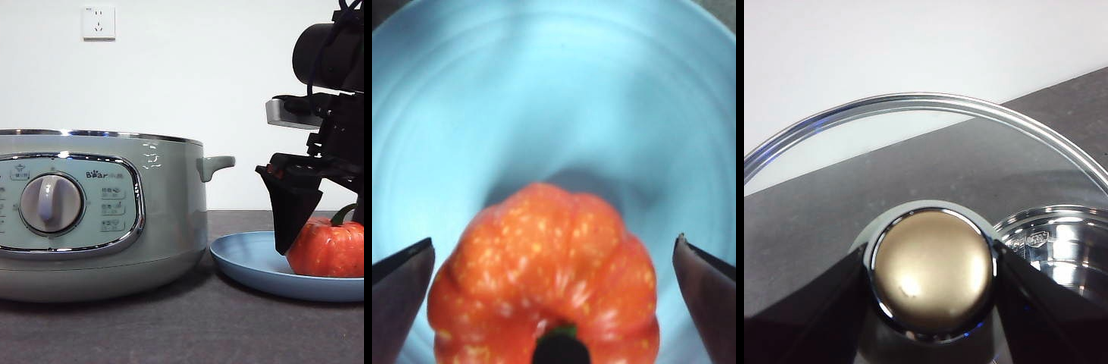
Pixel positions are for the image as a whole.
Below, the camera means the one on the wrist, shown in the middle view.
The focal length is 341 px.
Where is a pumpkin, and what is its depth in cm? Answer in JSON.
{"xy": [546, 273], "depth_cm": 10.2}
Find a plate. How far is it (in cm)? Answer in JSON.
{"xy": [534, 91], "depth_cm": 15.7}
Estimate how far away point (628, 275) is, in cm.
10.5
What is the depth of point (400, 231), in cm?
16.0
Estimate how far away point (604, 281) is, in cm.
10.1
